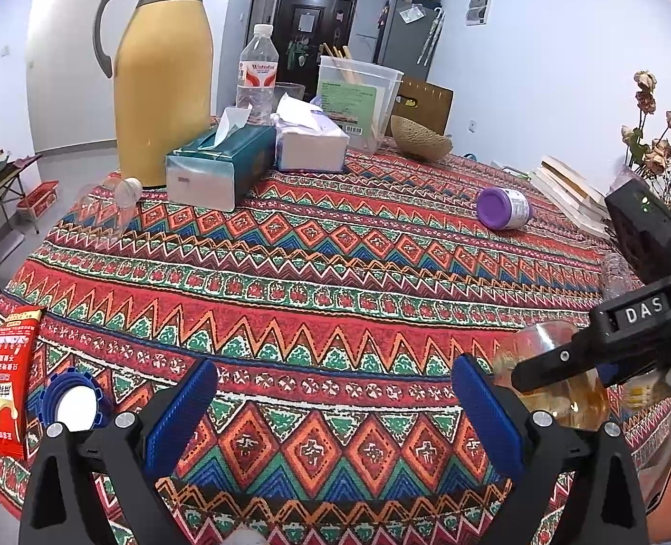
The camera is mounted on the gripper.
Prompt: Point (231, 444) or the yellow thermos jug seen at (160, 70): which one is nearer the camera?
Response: point (231, 444)

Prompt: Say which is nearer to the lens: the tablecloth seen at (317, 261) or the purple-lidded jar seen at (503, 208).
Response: tablecloth

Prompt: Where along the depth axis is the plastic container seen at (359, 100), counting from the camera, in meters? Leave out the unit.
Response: 0.457

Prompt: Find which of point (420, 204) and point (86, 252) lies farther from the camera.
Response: point (420, 204)

